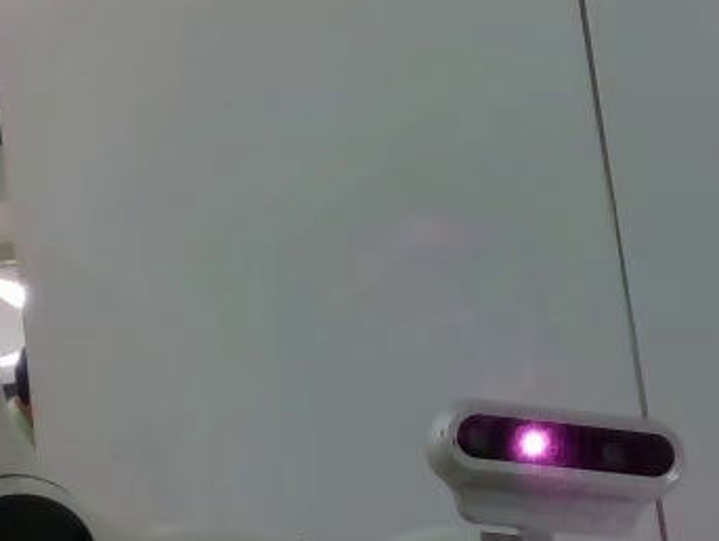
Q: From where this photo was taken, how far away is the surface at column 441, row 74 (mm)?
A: 795 mm
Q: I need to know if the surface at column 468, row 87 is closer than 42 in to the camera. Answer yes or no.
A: Yes
